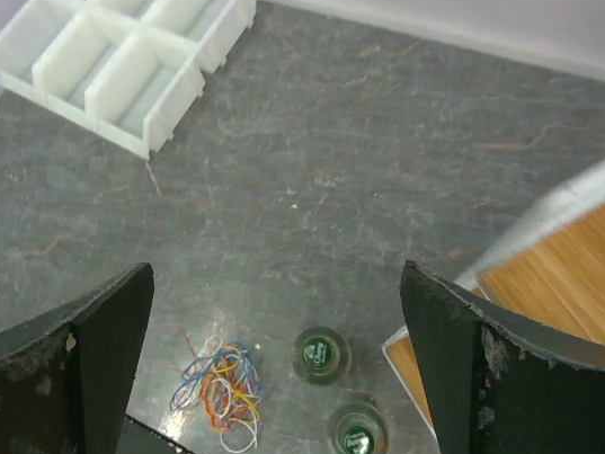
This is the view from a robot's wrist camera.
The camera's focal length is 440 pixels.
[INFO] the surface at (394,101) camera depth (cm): 68
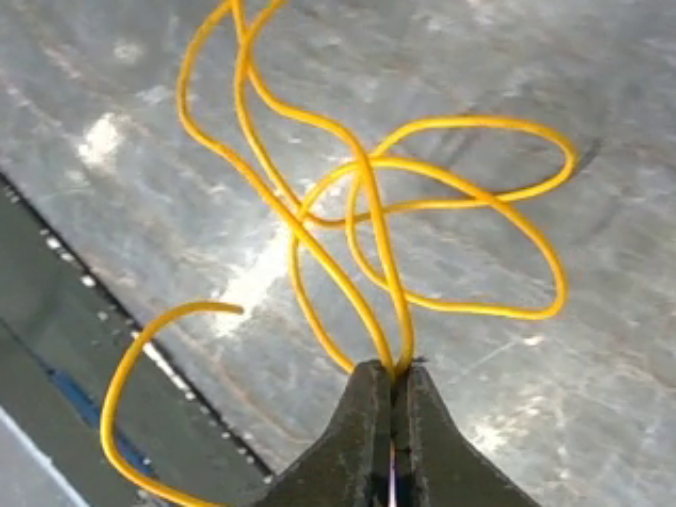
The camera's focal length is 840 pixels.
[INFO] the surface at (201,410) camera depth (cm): 30
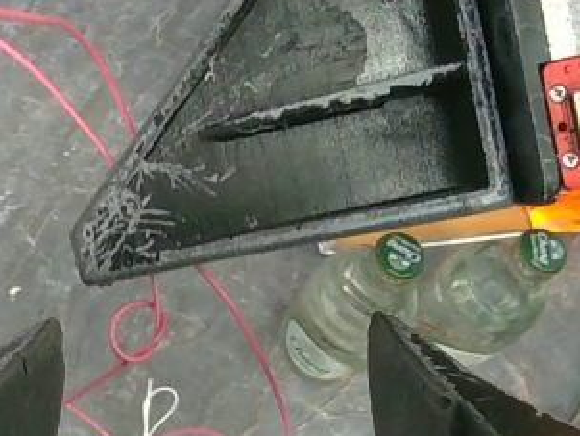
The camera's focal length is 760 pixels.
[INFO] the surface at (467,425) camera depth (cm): 9
